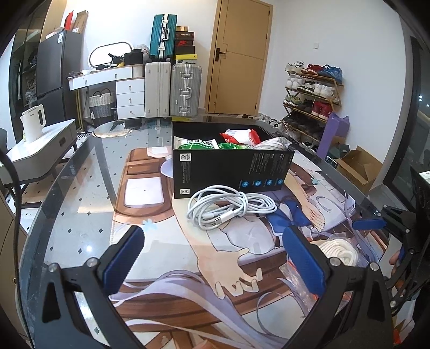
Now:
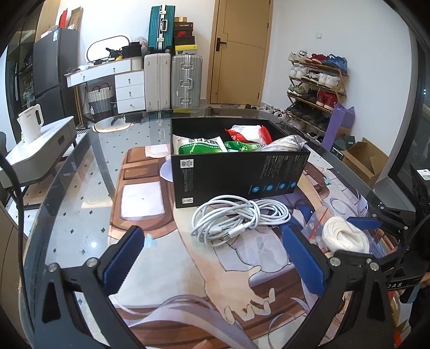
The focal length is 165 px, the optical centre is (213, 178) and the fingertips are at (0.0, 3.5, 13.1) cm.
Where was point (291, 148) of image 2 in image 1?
[276, 148]
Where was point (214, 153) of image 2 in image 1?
[208, 149]
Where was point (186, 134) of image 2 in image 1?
[185, 136]
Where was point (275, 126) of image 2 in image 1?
[265, 131]
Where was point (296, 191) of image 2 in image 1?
[283, 189]
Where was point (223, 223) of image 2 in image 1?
[215, 210]
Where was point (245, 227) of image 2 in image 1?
[235, 213]
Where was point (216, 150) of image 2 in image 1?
[210, 149]
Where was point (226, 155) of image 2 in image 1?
[219, 151]
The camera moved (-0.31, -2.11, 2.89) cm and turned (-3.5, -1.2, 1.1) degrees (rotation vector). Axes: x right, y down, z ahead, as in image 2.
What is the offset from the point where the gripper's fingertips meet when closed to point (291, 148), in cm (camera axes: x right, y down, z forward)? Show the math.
Match in image 1: (276, 148)
Lens distortion: small
With the camera's turn undone = (276, 148) rotated by (3.5, 1.2, -1.1) degrees = (280, 136)
Shift in y = 136 - 148 = -12 px
Pixels from centre = 136 - 178 = -42 px
Depth = (focal length × move down - pixels from centre × move ahead) / shift = (165 × (-2.11) - (-42) × 2.89) / (-12) = (-348.15 - (-121.38)) / (-12) = -226.77 / (-12) = 18.9 cm
Right of the camera ≈ 9.7 cm
Down from the camera ≈ -3.7 cm
Offset = (right, down, depth) - fingertips = (9.7, -3.7, 18.9) - (0.0, 3.5, 13.1) = (9.7, -7.2, 5.8) cm
Would closing now pinch that exact spot? no
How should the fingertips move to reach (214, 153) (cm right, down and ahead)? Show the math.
Match in image 1: (208, 149)
Lens distortion: small
With the camera's turn undone = (208, 149) rotated by (3.5, 1.2, -1.1) degrees = (211, 139)
Shift in y = 139 - 153 = -14 px
Pixels from centre = 139 - 178 = -39 px
Depth = (focal length × move down - pixels from centre × move ahead) / shift = (165 × (-2.11) - (-39) × 2.89) / (-14) = (-348.15 - (-112.71)) / (-14) = -235.44 / (-14) = 16.8 cm
Right of the camera = (x - centre x) × depth / focal length = (214 - 213) × 16.8 / 165 = 0.1 cm
Down from the camera = (y - centre y) × depth / focal length = (153 - 178) × 16.8 / 165 = -2.5 cm
Offset = (right, down, depth) - fingertips = (0.1, -2.5, 16.8) - (0.0, 3.5, 13.1) = (0.1, -6.0, 3.7) cm
Would closing now pinch that exact spot? no
